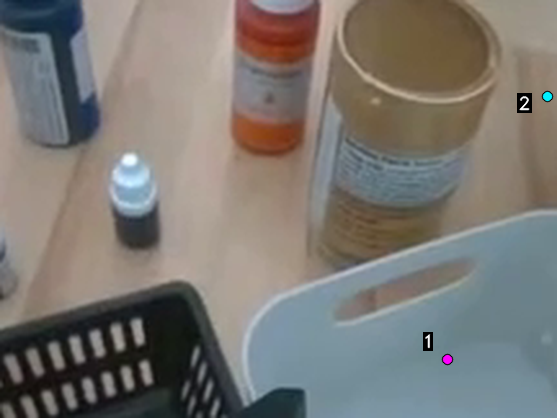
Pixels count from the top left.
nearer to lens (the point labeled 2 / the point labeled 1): the point labeled 1
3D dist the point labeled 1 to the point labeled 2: 6.9 inches
